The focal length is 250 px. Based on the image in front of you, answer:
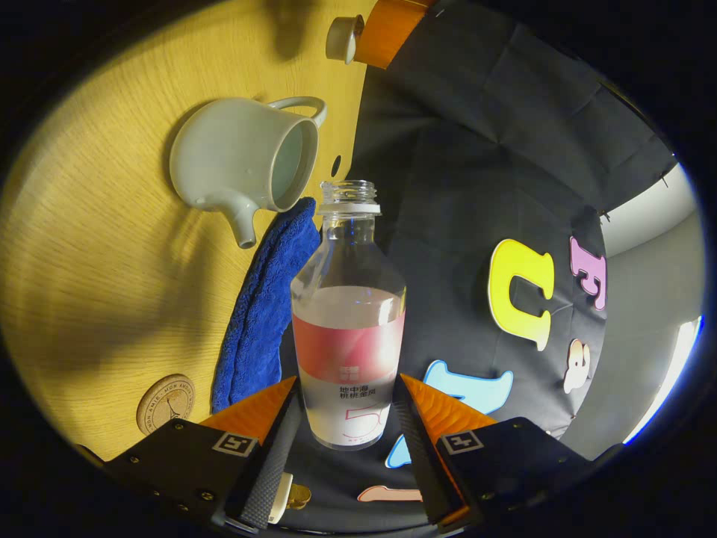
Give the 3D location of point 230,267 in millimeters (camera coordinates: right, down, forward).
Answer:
(-124, -3, 209)

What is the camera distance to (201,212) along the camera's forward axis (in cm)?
13.8

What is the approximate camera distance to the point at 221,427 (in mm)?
65

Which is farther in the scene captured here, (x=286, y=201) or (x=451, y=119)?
(x=451, y=119)

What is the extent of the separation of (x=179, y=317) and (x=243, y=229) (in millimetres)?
114

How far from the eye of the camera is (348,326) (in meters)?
0.091

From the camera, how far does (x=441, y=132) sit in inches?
21.13

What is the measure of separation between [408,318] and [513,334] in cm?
33.8

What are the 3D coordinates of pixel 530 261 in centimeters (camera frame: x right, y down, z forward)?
(53.2, -2.9, 59.7)

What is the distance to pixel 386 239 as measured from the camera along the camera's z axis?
625 millimetres

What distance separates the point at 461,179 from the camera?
22.63 inches

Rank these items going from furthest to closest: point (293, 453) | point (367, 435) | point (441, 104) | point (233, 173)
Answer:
point (441, 104) > point (293, 453) > point (367, 435) > point (233, 173)

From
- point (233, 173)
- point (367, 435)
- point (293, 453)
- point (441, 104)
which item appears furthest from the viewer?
point (441, 104)

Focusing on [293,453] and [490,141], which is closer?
[293,453]

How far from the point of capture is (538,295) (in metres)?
0.599

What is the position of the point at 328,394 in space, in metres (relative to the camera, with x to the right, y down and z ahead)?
(-0.014, 0.069, 0.100)

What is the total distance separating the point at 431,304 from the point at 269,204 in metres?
0.519

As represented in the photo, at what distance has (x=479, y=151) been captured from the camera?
0.545 metres

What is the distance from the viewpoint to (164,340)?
0.126m

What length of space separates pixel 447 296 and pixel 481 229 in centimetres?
24.4

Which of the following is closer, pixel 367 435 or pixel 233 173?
pixel 233 173

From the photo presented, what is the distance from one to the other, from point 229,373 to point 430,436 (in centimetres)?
24.4

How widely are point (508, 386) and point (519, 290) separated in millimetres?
323
